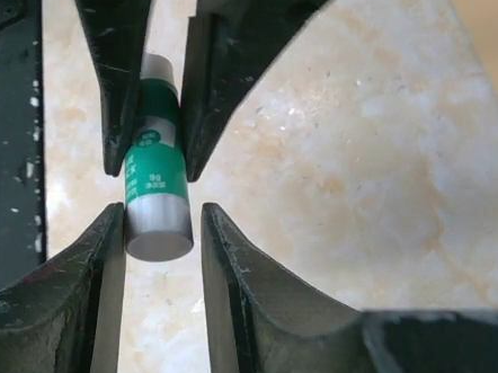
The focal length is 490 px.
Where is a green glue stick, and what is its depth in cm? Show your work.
Pixel: (154, 172)
Edges: (125, 160), (182, 156)
Size in the image = √((182 − 125)² + (160 − 156)²) = 57 px
True size ≈ 1.7 cm
Distance = focal length × true size / size in the image = 490 × 1.7 / 57 = 14.6 cm
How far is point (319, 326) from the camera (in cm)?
6.5
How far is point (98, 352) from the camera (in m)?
0.086
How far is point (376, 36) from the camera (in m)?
0.311
